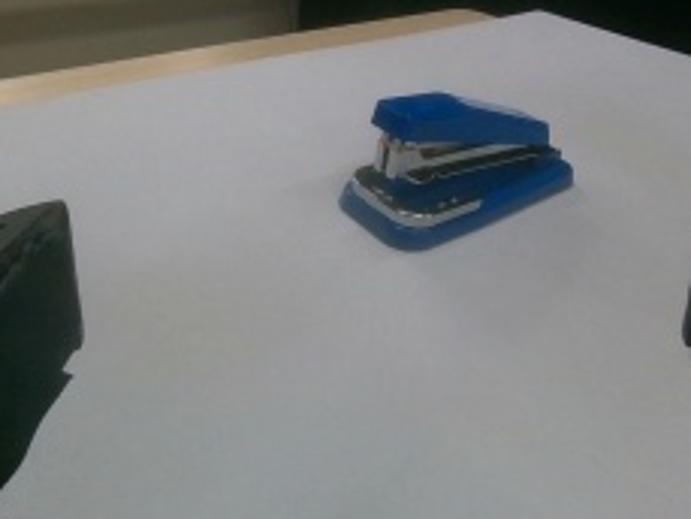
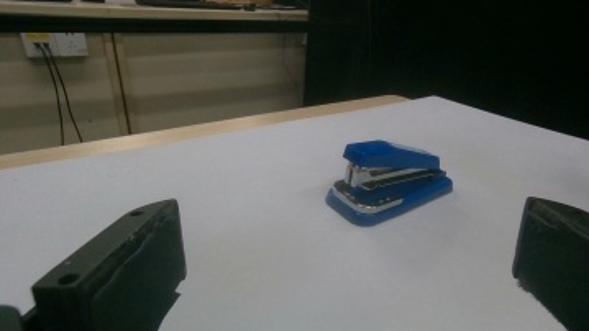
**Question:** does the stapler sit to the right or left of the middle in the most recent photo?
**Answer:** Right.

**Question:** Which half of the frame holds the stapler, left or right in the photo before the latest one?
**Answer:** Right.

